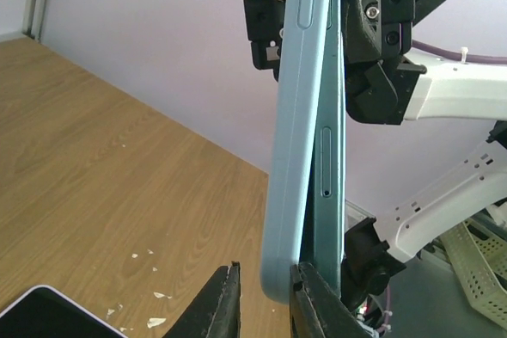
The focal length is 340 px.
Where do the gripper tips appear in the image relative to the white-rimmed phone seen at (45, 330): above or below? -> above
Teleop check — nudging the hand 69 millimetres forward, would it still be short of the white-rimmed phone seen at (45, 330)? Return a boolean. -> true
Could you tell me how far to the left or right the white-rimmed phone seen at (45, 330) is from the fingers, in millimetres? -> 206 millimetres to the left
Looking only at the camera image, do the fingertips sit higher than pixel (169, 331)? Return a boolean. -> true
